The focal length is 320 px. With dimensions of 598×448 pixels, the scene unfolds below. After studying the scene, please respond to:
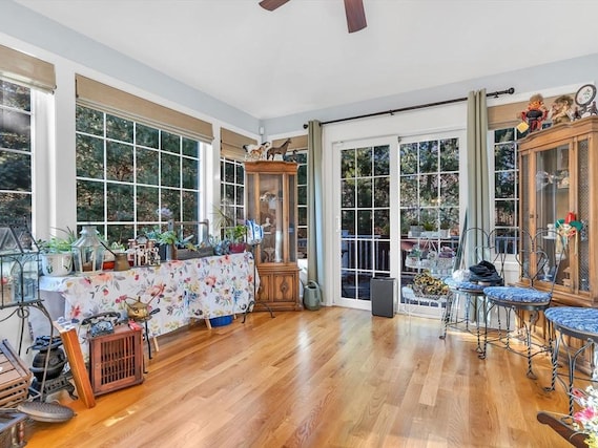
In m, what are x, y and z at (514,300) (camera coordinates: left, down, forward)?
(-1.69, 0.60, 2.51)

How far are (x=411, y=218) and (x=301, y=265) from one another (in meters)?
1.65

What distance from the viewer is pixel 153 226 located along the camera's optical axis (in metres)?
3.44

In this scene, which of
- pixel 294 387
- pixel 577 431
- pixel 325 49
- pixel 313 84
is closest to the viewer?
pixel 577 431

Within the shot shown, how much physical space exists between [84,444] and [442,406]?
2.05m

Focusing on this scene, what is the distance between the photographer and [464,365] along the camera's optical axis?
2.60 meters

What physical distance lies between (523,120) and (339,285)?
9.28 feet

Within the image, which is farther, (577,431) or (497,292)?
(497,292)

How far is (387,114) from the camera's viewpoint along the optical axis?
159 inches

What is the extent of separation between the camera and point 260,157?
431cm

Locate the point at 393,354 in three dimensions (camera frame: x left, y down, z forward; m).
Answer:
(-0.83, 1.15, 2.84)

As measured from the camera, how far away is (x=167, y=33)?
9.38ft

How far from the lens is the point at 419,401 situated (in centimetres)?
209

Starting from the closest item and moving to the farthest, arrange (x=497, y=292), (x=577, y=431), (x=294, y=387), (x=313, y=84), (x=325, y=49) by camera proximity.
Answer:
(x=577, y=431)
(x=294, y=387)
(x=497, y=292)
(x=325, y=49)
(x=313, y=84)

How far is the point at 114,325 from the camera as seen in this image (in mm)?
2369

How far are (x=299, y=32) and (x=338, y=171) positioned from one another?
1877 millimetres

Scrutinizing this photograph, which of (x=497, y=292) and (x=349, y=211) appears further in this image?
(x=349, y=211)

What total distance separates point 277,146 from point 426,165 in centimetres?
211

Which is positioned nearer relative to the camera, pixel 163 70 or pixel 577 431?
pixel 577 431

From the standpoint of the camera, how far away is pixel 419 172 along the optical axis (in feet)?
13.0

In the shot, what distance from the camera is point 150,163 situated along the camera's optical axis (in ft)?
11.3

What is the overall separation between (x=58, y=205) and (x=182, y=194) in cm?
133

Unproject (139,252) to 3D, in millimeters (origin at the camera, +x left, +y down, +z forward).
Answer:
(1399, 248, 2851)
